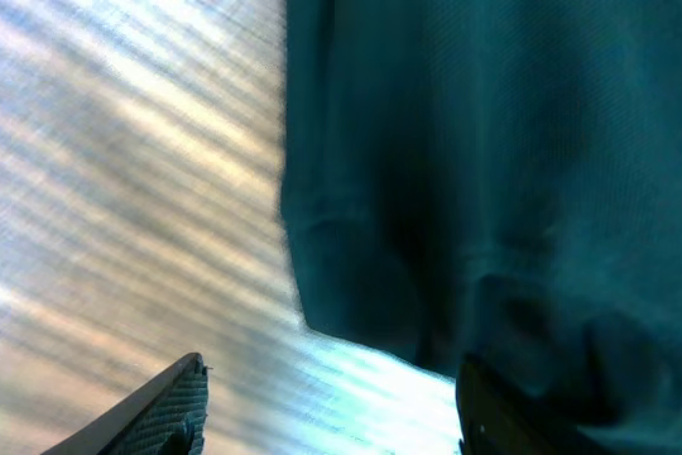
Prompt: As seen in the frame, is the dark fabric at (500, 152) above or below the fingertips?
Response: above

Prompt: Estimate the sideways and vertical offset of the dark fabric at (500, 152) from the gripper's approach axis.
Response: right 0.05 meters and up 0.04 meters

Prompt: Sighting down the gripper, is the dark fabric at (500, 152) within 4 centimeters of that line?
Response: no

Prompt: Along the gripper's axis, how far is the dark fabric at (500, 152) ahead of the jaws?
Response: 0.04 meters

